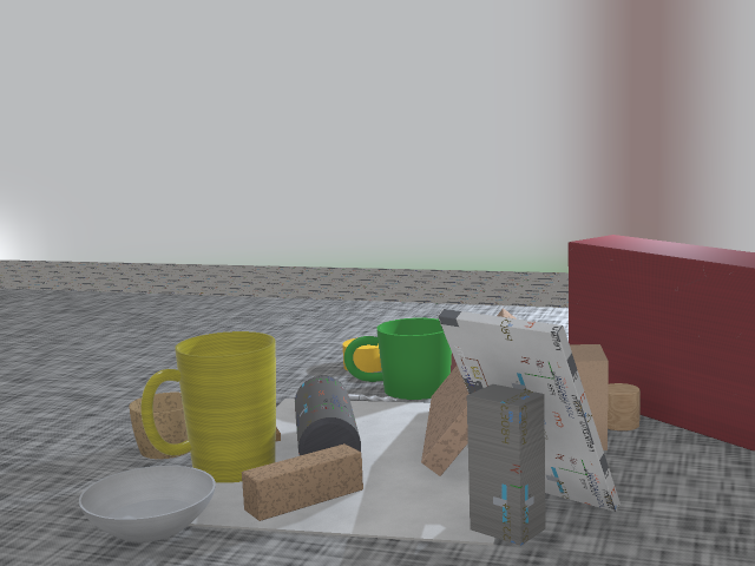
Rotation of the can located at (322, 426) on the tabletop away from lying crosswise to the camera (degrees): 84
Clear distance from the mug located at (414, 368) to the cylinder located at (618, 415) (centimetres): 17.6
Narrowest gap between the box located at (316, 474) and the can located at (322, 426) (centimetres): 0.6
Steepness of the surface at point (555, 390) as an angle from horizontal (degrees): 62
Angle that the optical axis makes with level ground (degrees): 11
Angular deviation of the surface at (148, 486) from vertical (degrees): 39
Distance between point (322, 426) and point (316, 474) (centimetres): 5.4
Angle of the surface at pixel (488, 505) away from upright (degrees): 0
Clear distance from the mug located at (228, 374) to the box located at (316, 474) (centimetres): 5.1
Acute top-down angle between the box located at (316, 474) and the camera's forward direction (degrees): 57
